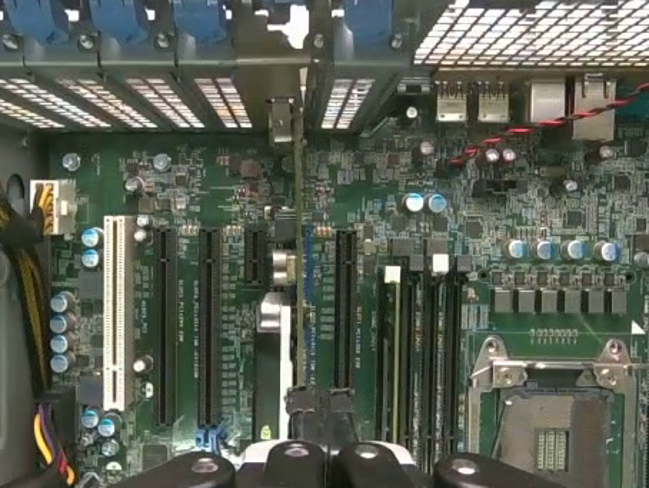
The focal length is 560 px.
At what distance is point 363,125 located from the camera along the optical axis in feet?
0.77

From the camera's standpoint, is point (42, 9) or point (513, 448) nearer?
point (42, 9)

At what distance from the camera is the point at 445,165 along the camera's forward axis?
243 mm

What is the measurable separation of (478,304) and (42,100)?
19.7 centimetres

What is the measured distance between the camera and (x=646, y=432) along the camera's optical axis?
0.871 feet

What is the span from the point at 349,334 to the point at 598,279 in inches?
4.53

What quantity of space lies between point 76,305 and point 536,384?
0.21 m

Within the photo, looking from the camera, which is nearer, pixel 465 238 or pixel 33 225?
pixel 33 225

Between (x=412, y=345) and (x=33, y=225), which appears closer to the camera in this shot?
(x=33, y=225)

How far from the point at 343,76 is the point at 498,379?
163mm

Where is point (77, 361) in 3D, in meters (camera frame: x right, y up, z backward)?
(-0.113, -0.054, -0.250)

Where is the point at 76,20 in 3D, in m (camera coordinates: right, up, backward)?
(-0.064, 0.058, -0.140)

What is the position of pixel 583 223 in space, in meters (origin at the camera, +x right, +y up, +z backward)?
(0.117, 0.009, -0.262)

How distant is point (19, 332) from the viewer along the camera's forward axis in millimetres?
235

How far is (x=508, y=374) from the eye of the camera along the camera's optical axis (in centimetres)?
25.8

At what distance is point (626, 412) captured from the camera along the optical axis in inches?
10.42

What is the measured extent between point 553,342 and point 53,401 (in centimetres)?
22.2

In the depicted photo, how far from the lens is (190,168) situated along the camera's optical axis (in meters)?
0.25

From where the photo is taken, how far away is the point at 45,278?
242 millimetres

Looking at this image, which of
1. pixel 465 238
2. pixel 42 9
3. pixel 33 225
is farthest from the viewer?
pixel 465 238

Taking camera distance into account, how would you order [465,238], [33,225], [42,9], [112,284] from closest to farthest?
[42,9] < [33,225] < [112,284] < [465,238]

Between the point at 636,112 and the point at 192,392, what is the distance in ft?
0.77

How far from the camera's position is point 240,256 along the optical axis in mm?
254
